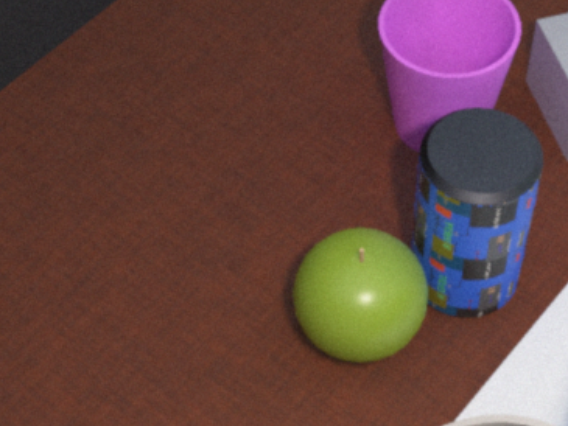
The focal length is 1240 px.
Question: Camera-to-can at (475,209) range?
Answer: roughly 63.8 cm

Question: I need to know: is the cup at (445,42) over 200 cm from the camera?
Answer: nope

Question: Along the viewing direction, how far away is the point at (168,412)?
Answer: roughly 70.4 cm

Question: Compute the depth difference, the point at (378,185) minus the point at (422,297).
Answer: roughly 10.8 cm

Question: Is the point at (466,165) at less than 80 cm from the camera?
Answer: yep

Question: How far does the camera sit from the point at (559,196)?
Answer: roughly 78.1 cm

